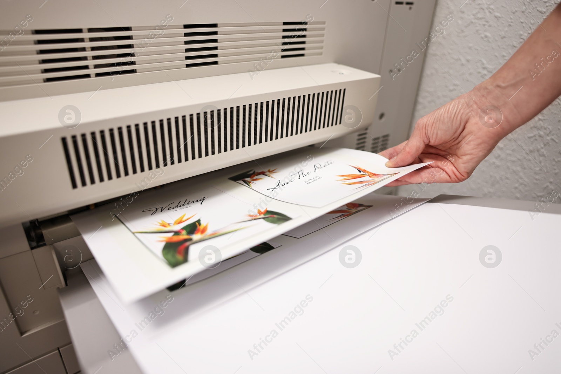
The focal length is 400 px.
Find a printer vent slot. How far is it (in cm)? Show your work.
Position in the image: (193, 135)
Edges: (68, 162), (344, 104)
Apparent span = √((344 - 68)² + (162 - 104)²) = 282 px
Actual span ≈ 31.0 cm
Depth = focal length × actual span / apparent span = 400 × 31.0 / 282 = 44.0 cm
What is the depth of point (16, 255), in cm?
41.4
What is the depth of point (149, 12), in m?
0.441
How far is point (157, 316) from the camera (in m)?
0.380
